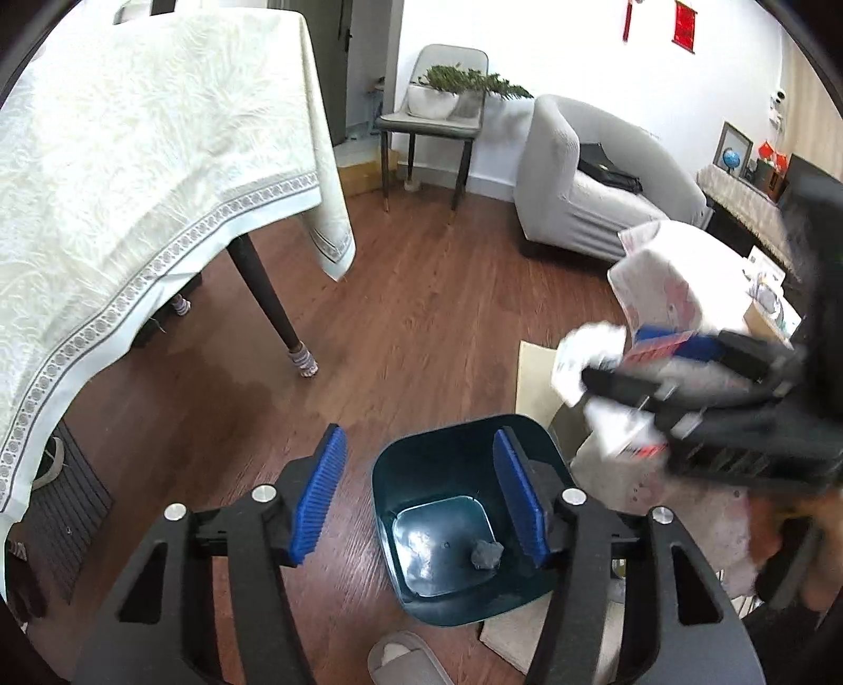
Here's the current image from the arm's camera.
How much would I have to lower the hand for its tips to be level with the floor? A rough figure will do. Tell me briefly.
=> The tool tip's height over the floor is 0.50 meters.
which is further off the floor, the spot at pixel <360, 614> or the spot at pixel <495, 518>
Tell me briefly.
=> The one that's higher is the spot at pixel <495, 518>.
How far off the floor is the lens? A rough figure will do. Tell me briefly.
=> The camera is 0.62 meters above the floor.
